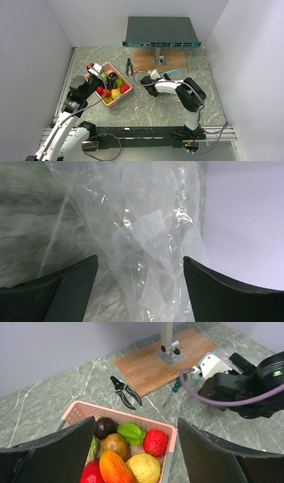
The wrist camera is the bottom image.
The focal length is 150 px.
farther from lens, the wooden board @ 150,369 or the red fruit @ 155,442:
The wooden board.
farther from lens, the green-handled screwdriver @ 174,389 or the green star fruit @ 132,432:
The green-handled screwdriver.
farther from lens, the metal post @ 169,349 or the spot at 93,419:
The metal post @ 169,349.
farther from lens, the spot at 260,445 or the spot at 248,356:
The spot at 248,356.
